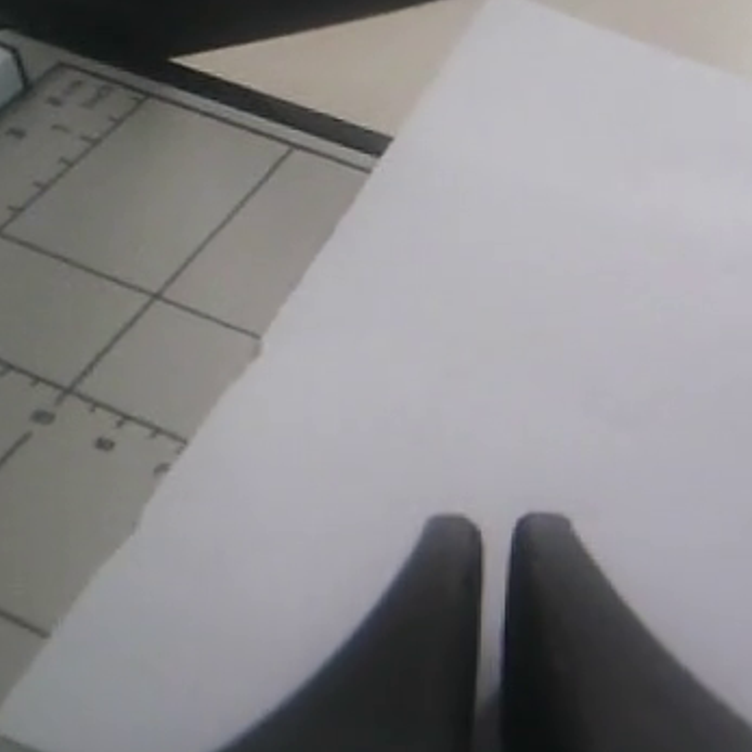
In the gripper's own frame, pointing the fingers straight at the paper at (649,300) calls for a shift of 2.1 centimetres to the right and 2.0 centimetres up.
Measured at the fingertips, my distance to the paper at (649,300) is 6.6 centimetres.
